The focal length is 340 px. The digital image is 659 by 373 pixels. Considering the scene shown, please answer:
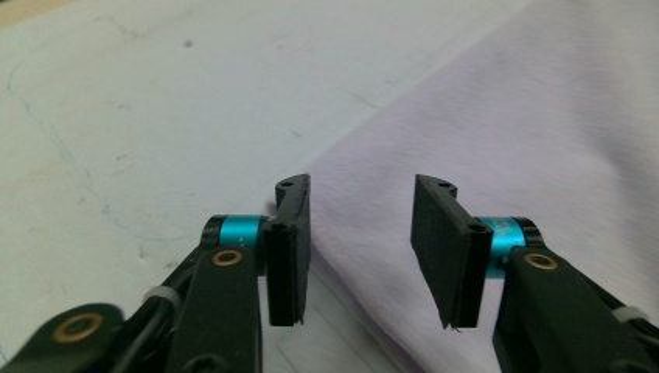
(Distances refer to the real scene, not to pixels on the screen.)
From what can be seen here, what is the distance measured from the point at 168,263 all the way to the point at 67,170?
7.6 centimetres

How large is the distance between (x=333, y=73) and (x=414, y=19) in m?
0.080

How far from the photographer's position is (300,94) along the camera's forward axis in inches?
7.54

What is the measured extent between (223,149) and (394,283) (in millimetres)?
104

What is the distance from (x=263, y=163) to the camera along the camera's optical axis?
0.166m

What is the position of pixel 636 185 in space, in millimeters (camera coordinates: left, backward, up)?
(-151, -165, 0)

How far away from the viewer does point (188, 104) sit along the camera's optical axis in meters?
0.185

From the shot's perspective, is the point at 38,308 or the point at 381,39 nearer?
the point at 38,308

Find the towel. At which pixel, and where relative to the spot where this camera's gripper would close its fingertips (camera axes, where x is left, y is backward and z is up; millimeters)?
(499, 131), offset (-82, -67, 37)

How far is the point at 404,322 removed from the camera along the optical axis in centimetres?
13.0

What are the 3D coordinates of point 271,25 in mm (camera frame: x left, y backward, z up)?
(39, -224, 107)

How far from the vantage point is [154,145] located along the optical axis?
17.0 cm

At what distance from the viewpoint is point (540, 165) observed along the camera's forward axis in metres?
0.169

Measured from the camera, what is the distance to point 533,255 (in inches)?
2.78

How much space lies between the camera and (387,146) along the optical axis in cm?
17.3

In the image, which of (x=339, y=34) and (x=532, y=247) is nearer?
(x=532, y=247)

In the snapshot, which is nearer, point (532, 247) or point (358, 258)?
point (532, 247)

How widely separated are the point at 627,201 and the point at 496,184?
0.203 ft
